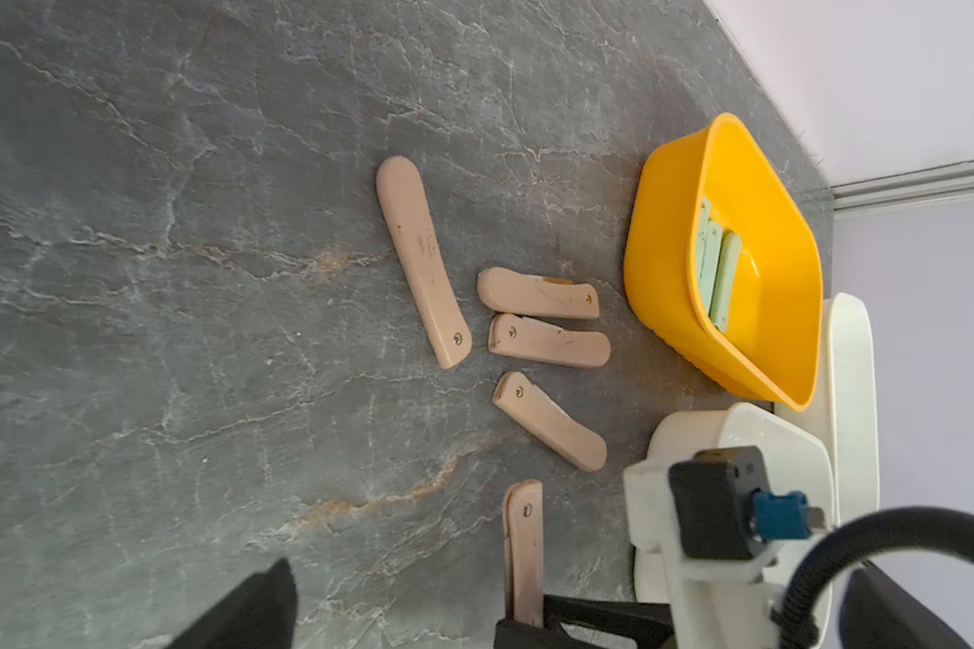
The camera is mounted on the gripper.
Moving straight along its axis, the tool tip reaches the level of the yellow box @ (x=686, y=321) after 26.4 centimeters.
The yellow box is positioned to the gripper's right.
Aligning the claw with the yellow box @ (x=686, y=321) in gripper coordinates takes 9.2 centimeters right and 10.1 centimeters down.
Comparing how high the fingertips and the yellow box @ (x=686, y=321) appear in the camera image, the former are lower.
